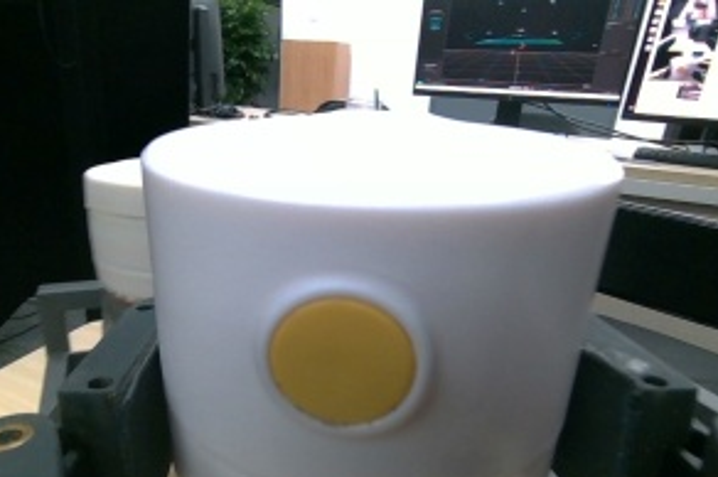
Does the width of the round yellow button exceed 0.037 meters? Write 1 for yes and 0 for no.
0
